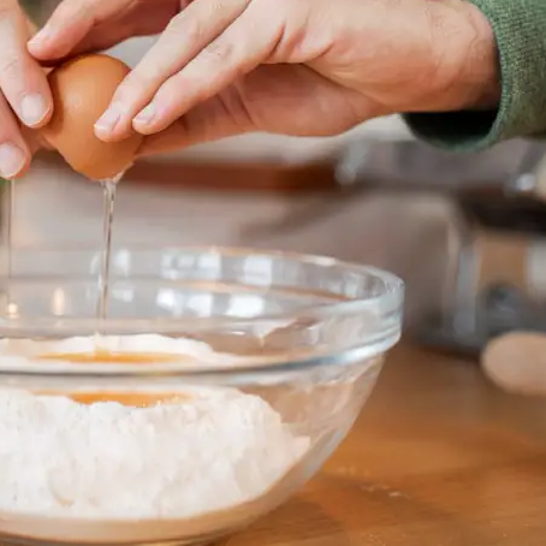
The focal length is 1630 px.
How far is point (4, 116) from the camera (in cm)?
68.2
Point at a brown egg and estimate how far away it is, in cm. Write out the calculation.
Location: (83, 113)
Endpoints: (81, 55), (98, 180)
Apparent span = √((98 - 81)² + (180 - 55)²) = 126 px
Real span ≈ 5.3 cm
Distance = focal length × real span / apparent span = 1630 × 5.3 / 126 = 68.6 cm
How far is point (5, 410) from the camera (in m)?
0.593
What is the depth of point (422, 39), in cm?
67.7
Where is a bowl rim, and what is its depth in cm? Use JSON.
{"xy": [88, 322], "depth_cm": 57.5}
